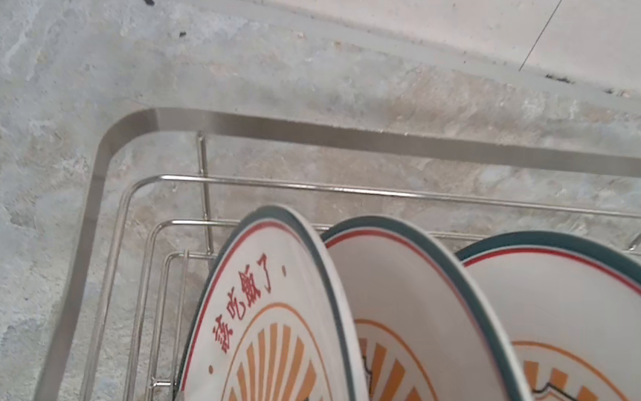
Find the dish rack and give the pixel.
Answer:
(425, 146)

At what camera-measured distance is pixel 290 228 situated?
0.472 ft

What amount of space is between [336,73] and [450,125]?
0.304 feet

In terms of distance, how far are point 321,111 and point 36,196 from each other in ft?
0.608

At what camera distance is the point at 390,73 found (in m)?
0.388

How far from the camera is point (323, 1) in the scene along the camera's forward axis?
42.6 centimetres

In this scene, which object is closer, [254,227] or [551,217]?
[254,227]

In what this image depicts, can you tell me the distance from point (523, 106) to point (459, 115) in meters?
0.058

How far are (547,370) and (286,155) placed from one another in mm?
217

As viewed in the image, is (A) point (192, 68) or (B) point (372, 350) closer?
(B) point (372, 350)

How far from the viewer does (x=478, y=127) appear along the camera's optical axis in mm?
375

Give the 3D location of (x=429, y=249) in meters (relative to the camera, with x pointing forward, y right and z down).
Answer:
(0.131, 0.029, 0.013)

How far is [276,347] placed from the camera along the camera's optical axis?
0.494 ft

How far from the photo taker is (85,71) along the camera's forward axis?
0.350m

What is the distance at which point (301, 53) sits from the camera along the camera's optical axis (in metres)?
0.387

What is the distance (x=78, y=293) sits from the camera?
0.171 meters

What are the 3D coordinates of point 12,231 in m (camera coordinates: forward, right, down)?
(0.288, -0.171, 0.017)

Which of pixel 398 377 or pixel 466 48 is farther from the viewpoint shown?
pixel 466 48
